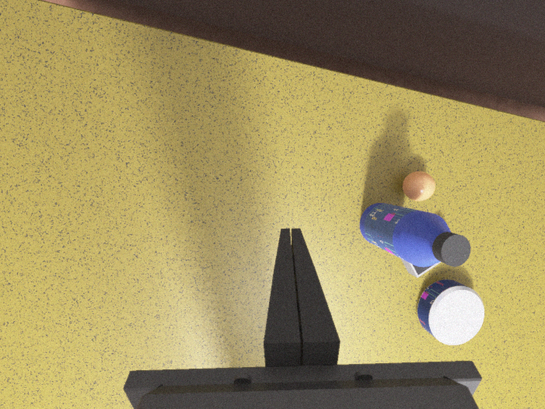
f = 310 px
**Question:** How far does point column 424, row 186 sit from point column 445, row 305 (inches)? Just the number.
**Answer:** 6.6

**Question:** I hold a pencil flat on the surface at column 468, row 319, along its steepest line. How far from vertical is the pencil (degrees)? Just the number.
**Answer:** 90

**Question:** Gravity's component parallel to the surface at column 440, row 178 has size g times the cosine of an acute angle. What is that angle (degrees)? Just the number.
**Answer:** 90

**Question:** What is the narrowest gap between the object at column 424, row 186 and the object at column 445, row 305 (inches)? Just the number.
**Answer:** 4.9

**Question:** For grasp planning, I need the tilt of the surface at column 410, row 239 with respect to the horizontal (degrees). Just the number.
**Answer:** 61

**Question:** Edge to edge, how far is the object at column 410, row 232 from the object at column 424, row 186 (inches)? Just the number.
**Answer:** 0.8

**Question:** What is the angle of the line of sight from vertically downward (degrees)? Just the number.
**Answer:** 10

